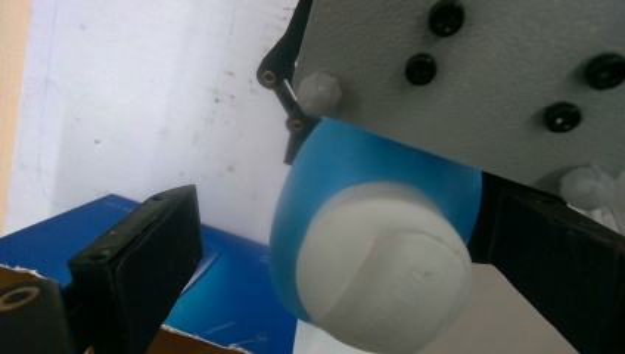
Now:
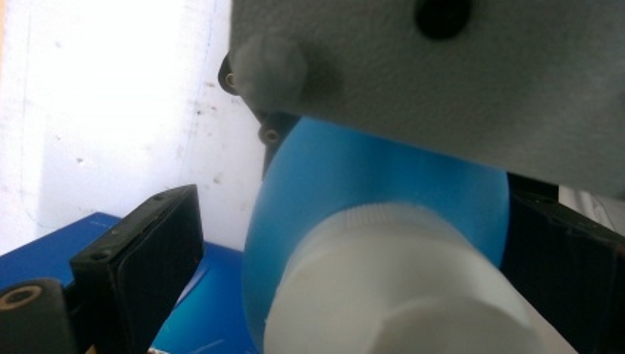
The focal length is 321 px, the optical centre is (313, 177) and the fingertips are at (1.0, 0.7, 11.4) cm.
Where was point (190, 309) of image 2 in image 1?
[203, 291]
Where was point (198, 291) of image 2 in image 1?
[209, 275]
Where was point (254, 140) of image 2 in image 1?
[271, 131]
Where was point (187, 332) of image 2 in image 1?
[200, 313]
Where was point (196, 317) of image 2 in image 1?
[209, 300]
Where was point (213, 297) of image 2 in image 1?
[224, 282]
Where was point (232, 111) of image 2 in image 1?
[250, 100]
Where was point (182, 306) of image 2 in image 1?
[192, 289]
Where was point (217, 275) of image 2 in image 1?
[228, 261]
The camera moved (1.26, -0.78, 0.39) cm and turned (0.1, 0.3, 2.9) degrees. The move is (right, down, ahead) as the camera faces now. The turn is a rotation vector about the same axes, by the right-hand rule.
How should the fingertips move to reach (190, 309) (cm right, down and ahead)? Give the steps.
Same point in image 1: (203, 291)
Lens distortion: small
With the camera's turn undone = (203, 291) rotated by (-0.1, -0.3, -2.9) degrees = (207, 297)
Parallax in x = 207 − 190 = 17 px
Pixels from centre = 207 − 313 = -106 px
Depth = (focal length × move right − pixels from centre × move ahead) / parallax = (321 × 1.26 − (-106) × 0.39) / 17 = (404.46 − (-41.34)) / 17 = 445.8 / 17 = 26.2 cm
Right of the camera = (x − centre x) × depth / focal length = (190 − 313) × 26.2 / 321 = -10.0 cm
Down from the camera = (y − centre y) × depth / focal length = (309 − 177) × 26.2 / 321 = 10.8 cm
From the fingertips = (right, down, depth) − fingertips = (-10.0, 10.8, 26.2) − (1.0, 0.7, 11.4) = (-11.0, 10.1, 14.8) cm
Is that point where the fingertips would close? no
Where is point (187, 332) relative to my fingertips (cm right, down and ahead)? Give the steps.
Same point in image 1: (200, 313)
Lens distortion: small
With the camera's turn undone = (200, 313) rotated by (-0.1, -0.3, -2.9) degrees = (205, 320)
Parallax in x = 205 − 187 = 18 px
Pixels from centre = 205 − 313 = -108 px
Depth = (focal length × move right − pixels from centre × move ahead) / parallax = (321 × 1.26 − (-108) × 0.39) / 18 = (404.46 − (-42.12)) / 18 = 446.58 / 18 = 24.8 cm
Right of the camera = (x − centre x) × depth / focal length = (187 − 313) × 24.8 / 321 = -9.7 cm
Down from the camera = (y − centre y) × depth / focal length = (332 − 177) × 24.8 / 321 = 12.0 cm
From the fingertips = (right, down, depth) − fingertips = (-9.7, 12.0, 24.8) − (1.0, 0.7, 11.4) = (-10.7, 11.3, 13.4) cm
Is that point where the fingertips would close? no
